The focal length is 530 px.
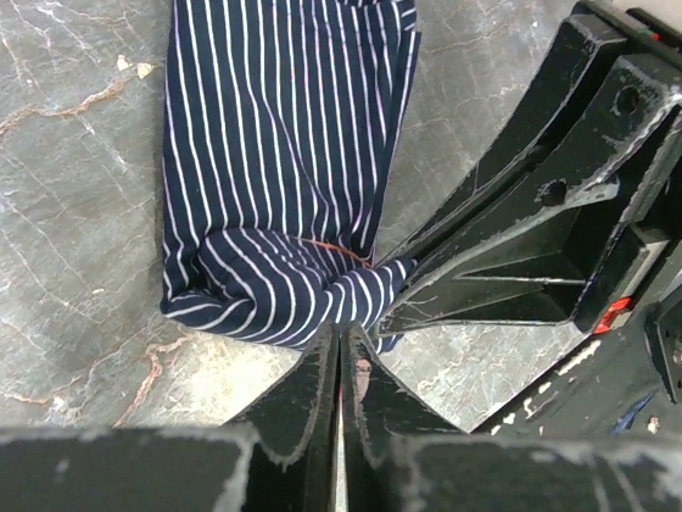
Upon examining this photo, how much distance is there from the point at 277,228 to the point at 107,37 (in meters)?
0.091

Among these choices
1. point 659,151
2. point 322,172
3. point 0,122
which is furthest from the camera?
point 322,172

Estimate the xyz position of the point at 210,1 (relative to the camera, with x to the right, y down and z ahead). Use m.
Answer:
(-0.051, -0.098, 0.206)

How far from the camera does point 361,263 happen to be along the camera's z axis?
232 mm

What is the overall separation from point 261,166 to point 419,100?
98mm

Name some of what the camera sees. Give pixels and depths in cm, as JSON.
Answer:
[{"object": "short roll", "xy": [273, 290], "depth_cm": 18.3}]

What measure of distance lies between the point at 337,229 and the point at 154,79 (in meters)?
0.092

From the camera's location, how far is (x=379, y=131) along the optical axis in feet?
0.792

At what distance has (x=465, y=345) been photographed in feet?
0.898

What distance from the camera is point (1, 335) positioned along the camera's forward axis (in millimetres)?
167

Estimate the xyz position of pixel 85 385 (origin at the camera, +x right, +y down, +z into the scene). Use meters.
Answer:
(-0.087, 0.045, 0.179)

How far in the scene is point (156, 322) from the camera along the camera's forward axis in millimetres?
193

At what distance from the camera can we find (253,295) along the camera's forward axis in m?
0.183

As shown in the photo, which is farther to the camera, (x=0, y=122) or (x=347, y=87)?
(x=347, y=87)

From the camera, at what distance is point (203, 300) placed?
7.40 inches

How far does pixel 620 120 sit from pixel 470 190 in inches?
2.10

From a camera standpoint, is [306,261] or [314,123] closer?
[306,261]

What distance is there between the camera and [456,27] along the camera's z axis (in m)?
0.281
